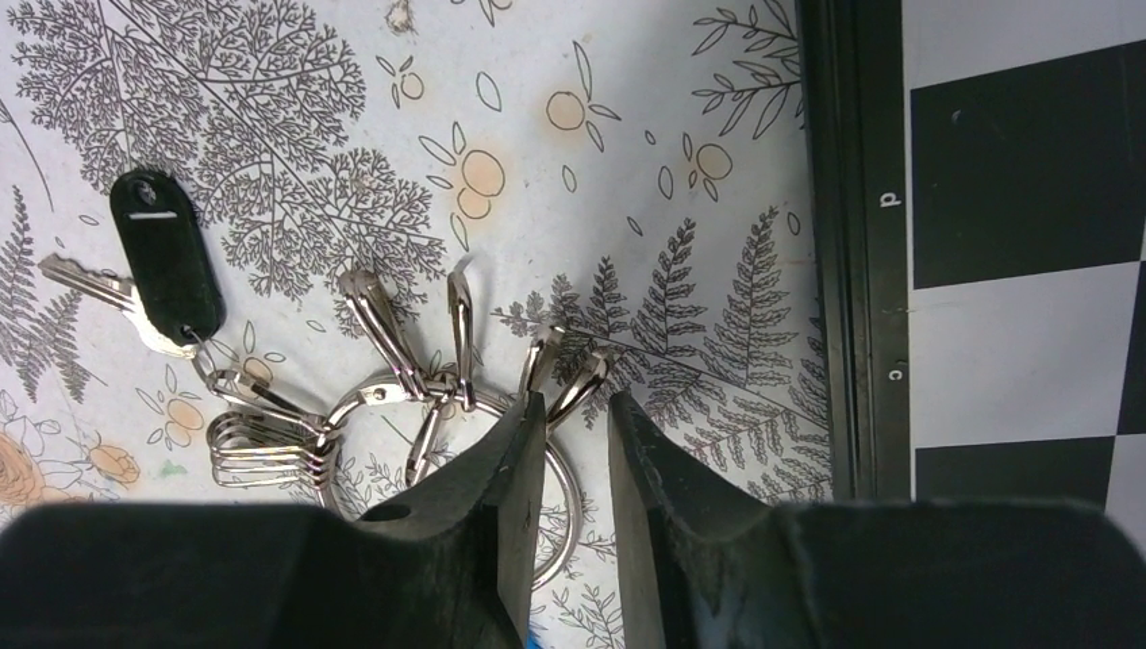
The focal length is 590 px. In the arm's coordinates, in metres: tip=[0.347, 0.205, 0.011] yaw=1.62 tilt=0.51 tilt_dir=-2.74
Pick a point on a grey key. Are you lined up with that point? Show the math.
Grey key: at (112, 290)
Going straight down, the gripper lands at: (579, 392)
Offset right in the image: about -0.140 m
Offset up in the image: about 0.022 m
Image right, in the arm's axes = (cos(yaw), sin(yaw)) = (cos(1.62), sin(1.62)) = (-0.049, 0.999)
Image up, in the arm's axes = (-sin(yaw), cos(yaw)) = (-0.999, -0.049)
Move = offset right * image right + offset up * image up = -0.140 * (-0.049, 0.999) + 0.022 * (-0.999, -0.049) = (-0.015, -0.141) m
Goal = tip + move = (0.347, 0.205) + (-0.015, -0.141) = (0.332, 0.064) m
Length of the move = sqrt((-0.015)^2 + (-0.141)^2) = 0.142 m
Lined up (within 0.02 m)? 0.142 >= 0.02, so no
